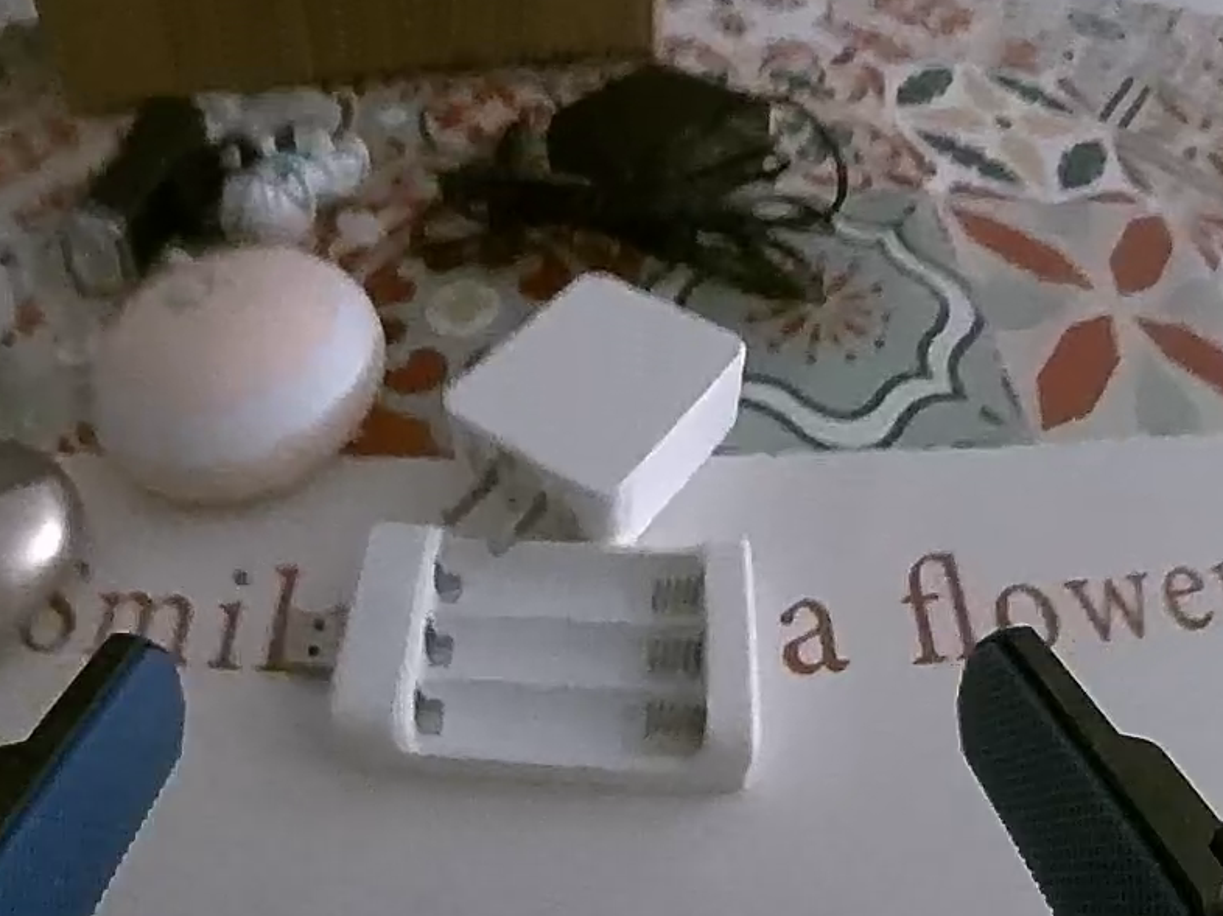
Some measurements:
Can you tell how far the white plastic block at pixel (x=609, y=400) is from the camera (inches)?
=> approximately 7.5 inches
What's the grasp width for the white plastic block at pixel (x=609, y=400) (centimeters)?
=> approximately 4.8 centimeters
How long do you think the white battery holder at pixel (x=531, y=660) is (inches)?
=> approximately 2.8 inches
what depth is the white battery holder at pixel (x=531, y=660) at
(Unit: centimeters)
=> approximately 17.0 centimeters
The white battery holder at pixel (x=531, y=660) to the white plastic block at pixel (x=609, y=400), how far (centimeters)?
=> approximately 5.4 centimeters
